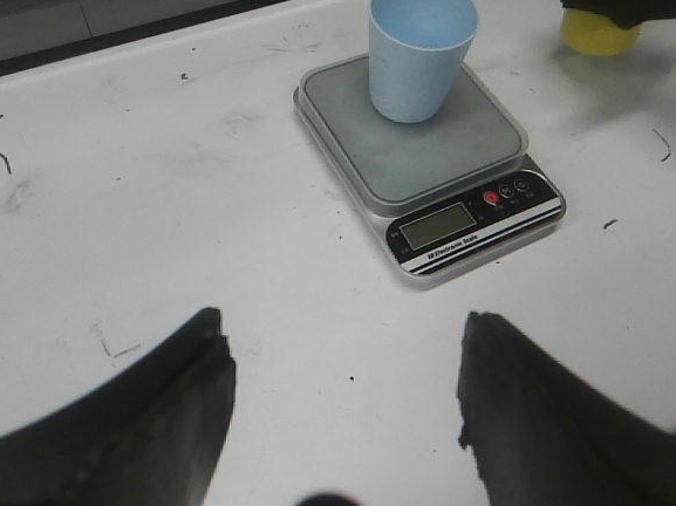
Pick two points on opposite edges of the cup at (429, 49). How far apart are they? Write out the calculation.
Physical size: about 6.6 cm
Edge pixels: (369, 49), (468, 49)
Apparent size = 468 - 369 = 99 px
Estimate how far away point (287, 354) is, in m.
0.374
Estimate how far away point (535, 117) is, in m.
0.512
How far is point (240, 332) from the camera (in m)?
0.379
